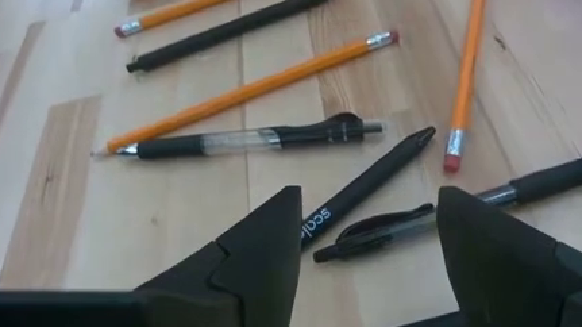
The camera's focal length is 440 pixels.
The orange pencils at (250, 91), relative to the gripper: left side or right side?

left

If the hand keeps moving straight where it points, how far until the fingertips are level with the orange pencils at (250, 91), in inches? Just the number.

5.6

